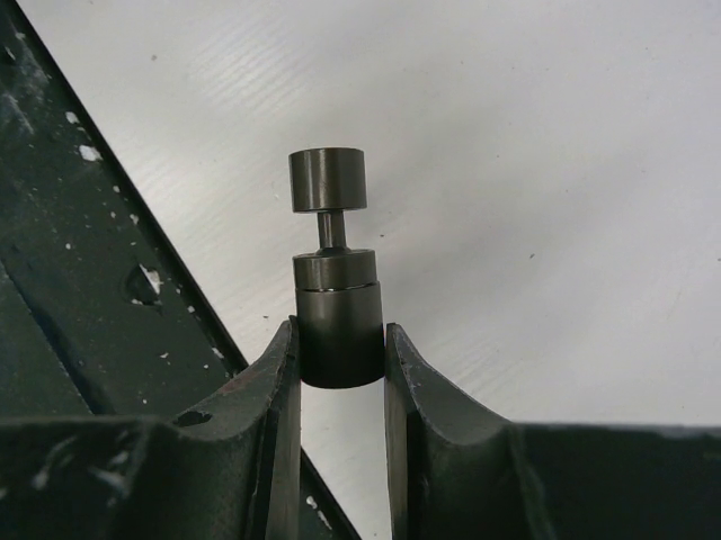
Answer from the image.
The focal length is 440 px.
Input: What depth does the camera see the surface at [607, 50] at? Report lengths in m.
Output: About 0.188 m
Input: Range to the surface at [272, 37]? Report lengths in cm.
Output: About 19.4 cm
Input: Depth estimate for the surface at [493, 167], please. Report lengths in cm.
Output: About 19.0 cm
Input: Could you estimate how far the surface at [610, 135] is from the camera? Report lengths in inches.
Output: About 7.4 in
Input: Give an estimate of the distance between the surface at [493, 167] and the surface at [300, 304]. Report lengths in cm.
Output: About 10.9 cm
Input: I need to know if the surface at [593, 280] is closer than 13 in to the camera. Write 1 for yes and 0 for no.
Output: 1
